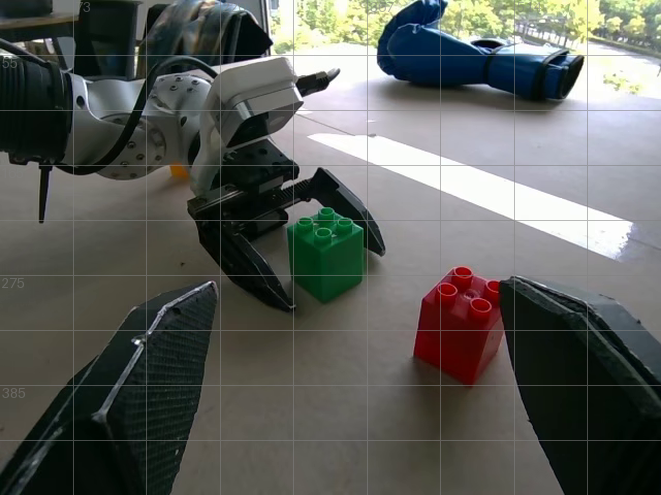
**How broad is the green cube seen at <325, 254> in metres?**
0.04

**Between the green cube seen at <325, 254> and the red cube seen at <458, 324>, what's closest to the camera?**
red cube

